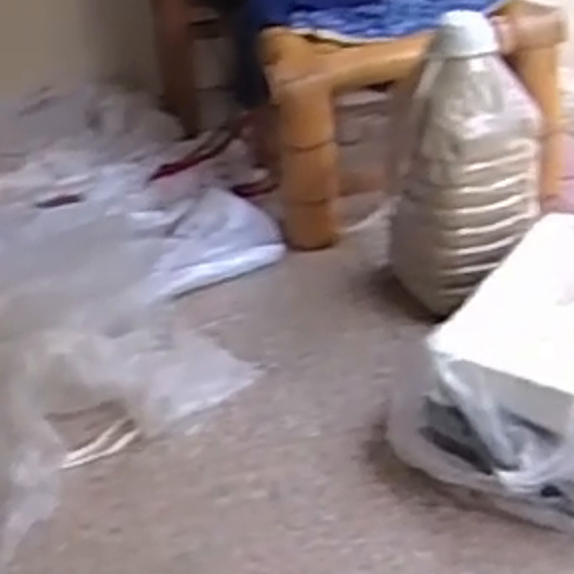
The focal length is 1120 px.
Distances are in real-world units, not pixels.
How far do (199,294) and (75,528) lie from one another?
493 mm

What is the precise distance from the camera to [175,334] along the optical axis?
4.951 feet

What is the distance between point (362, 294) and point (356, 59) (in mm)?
344

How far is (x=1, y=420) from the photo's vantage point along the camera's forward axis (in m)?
1.369

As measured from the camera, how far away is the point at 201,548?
123.9 centimetres

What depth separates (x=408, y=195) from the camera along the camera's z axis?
4.928ft

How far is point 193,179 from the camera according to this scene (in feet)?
6.177

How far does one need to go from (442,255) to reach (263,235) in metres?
0.331

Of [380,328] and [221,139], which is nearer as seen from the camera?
[380,328]

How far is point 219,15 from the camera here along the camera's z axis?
6.313ft

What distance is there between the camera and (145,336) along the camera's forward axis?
1.531m

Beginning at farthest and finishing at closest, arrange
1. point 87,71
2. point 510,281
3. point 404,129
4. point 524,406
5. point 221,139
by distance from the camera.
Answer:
point 87,71
point 221,139
point 404,129
point 510,281
point 524,406

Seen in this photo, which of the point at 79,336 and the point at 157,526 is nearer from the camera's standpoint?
the point at 157,526

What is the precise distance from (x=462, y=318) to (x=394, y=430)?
15.1 centimetres

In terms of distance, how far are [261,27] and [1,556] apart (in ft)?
2.886

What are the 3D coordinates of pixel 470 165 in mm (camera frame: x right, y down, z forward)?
(236, -157, 1441)

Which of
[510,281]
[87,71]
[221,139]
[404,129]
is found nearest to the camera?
[510,281]

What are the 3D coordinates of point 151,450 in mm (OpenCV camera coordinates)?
(-161, 193, 1352)

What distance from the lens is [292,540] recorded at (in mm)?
1232

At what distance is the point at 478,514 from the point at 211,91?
1.022 metres

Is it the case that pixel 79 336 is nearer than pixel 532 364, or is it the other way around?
pixel 532 364

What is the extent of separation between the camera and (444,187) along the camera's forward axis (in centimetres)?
144.4

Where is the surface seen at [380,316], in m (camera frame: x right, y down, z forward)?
(0.131, 0.040, 1.593)
